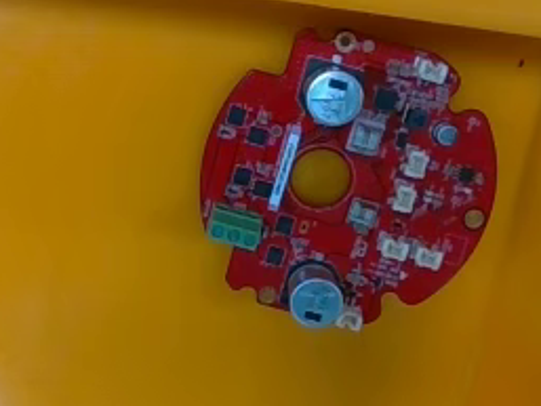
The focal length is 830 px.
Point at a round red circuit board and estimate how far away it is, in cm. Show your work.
Pixel: (417, 190)
Edges: (307, 324), (385, 44)
Apparent span = sqrt((385 - 307)^2 + (324 - 44)^2) = 291 px
Physical span ≈ 8.8 cm
Depth = focal length * physical span / apparent span = 830 * 8.8 / 291 = 25.1 cm
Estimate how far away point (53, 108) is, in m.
0.255
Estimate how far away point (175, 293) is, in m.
0.275
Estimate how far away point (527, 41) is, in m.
0.259
